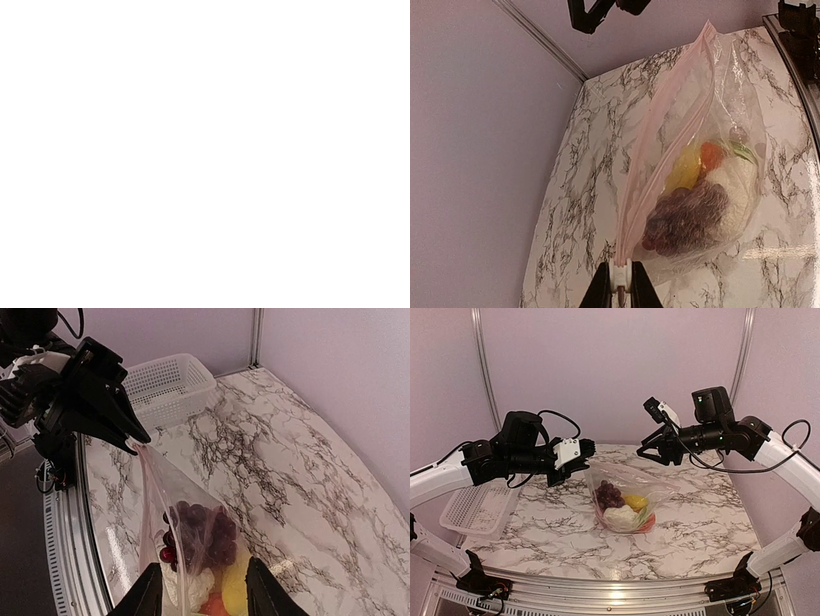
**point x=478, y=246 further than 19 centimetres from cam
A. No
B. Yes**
B

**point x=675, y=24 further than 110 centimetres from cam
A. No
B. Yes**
A

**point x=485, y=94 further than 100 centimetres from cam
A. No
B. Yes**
A

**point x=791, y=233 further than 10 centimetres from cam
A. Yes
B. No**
A

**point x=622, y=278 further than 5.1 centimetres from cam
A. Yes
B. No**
A

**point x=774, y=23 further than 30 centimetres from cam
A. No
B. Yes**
B

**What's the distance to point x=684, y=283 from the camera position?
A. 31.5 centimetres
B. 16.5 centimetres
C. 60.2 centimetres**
A

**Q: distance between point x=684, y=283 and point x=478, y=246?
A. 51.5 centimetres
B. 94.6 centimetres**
A

